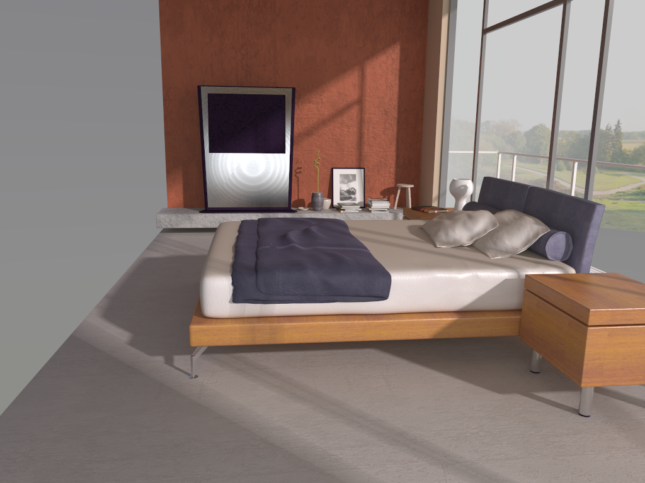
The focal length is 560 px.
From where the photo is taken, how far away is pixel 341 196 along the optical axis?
303 inches

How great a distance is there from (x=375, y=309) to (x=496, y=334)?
0.73m

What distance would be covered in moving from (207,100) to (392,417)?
5287mm

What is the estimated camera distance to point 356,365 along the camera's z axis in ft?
10.8

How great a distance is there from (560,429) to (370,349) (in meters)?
1.23

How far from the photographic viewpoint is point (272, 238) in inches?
154

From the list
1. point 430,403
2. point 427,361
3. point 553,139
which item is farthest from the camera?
point 553,139

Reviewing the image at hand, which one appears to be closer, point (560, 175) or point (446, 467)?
point (446, 467)

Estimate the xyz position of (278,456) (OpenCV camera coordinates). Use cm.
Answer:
(-19, 91, 236)

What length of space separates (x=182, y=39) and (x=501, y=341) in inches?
220

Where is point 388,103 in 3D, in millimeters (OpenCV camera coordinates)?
(897, -1884, 7610)

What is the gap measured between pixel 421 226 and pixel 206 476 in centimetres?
280

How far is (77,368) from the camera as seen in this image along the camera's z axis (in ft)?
10.4

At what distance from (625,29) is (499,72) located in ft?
15.1

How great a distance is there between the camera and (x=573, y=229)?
3.51 meters

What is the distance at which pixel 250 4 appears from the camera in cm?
714

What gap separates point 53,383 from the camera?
299 centimetres

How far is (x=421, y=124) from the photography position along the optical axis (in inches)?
304

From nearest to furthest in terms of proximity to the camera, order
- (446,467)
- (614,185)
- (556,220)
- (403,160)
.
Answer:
(446,467), (556,220), (403,160), (614,185)

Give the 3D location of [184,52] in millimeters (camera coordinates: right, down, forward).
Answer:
(-1773, -2428, 7165)

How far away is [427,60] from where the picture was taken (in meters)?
7.51

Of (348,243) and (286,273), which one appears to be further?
(348,243)

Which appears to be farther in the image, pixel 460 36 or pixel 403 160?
pixel 460 36
